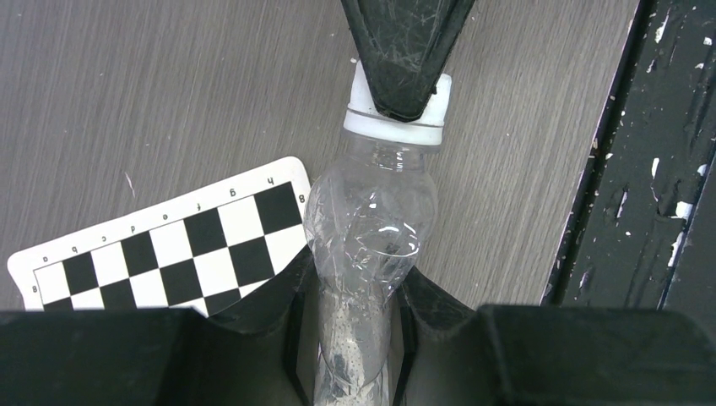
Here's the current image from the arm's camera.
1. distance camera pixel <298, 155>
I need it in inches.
Approximately 12.1in.
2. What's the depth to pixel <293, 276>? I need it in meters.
Its depth is about 0.103m.
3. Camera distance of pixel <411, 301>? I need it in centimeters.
Maybe 8.4cm.
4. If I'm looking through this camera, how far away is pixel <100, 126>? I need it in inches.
That's 13.9in.
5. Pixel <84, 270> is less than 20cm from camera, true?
no
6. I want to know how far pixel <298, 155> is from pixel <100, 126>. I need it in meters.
0.209m or so.
